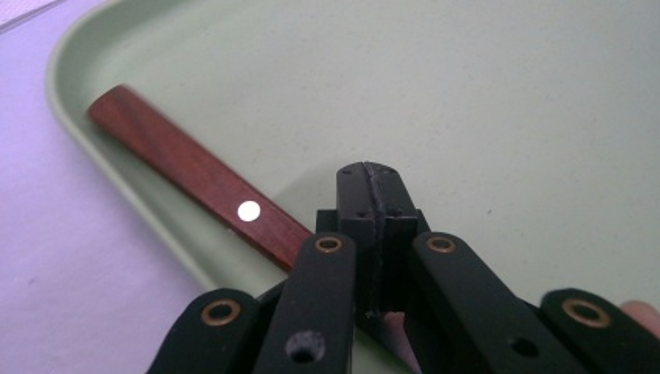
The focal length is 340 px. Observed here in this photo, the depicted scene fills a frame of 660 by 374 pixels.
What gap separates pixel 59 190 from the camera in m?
0.107

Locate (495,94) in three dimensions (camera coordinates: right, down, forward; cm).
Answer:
(6.9, -3.8, 13.9)

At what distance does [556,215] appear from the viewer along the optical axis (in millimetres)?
124

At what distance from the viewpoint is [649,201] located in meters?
0.131

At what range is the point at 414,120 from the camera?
13.0 cm

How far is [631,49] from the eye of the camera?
15.9 centimetres

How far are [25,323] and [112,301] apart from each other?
0.022m

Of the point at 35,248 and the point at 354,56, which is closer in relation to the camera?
the point at 35,248

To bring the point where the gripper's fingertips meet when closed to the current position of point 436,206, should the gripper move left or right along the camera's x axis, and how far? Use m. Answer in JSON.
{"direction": "right", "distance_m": 0.028}

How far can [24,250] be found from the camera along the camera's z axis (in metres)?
0.100

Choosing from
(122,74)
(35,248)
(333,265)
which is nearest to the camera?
(333,265)

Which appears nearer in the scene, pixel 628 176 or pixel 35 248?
pixel 35 248

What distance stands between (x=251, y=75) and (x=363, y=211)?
7.7cm

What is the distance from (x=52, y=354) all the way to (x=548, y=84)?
0.200 metres

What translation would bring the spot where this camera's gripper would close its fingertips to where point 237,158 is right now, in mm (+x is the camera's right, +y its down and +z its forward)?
(-42, -12, 5)

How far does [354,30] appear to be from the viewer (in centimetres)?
14.2

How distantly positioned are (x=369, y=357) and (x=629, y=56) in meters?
0.181

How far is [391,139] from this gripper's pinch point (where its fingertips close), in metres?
0.028

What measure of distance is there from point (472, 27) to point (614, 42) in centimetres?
7.1

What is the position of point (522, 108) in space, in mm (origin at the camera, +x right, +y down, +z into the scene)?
(79, -32, 138)

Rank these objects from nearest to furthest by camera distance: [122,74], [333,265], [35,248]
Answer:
[333,265], [35,248], [122,74]

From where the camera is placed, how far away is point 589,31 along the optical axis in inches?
6.27

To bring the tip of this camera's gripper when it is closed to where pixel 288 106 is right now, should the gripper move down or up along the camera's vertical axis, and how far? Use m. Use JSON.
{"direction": "up", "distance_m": 0.032}

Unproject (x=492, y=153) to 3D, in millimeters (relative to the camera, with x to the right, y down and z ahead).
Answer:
(62, -13, 129)

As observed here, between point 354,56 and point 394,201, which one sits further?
point 354,56

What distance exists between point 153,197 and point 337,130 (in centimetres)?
6.6

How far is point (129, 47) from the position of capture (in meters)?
0.125
